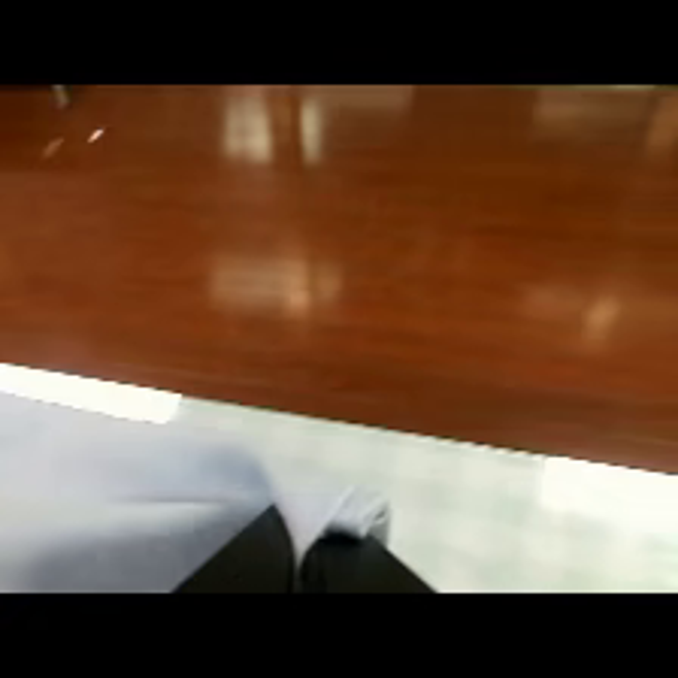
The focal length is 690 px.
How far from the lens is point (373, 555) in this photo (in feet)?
0.48

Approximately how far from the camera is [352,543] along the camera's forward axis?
15.8cm
